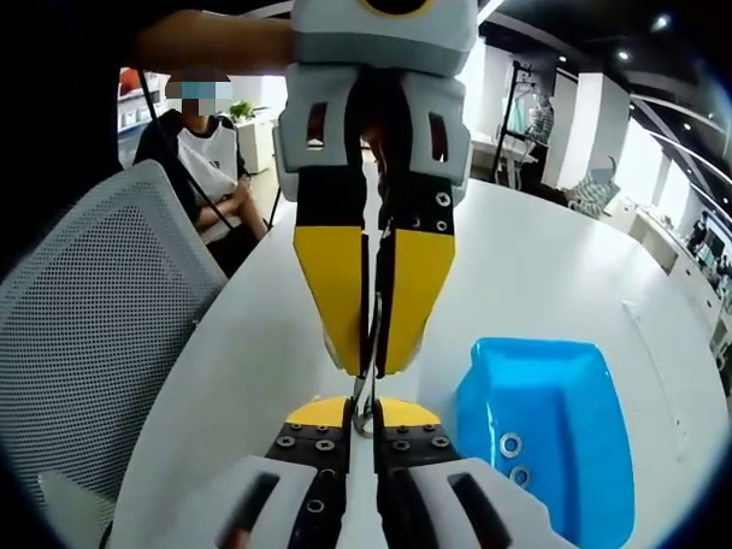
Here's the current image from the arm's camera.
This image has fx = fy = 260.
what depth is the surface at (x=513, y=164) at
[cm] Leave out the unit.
178.7
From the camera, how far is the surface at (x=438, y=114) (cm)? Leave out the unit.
8.7
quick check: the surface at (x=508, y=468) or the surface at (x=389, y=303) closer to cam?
surface at (x=389, y=303)
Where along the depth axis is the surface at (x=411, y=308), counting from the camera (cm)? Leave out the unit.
7.6
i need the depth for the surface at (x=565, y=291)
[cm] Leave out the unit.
26.5
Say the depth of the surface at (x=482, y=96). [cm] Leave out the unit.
278.8
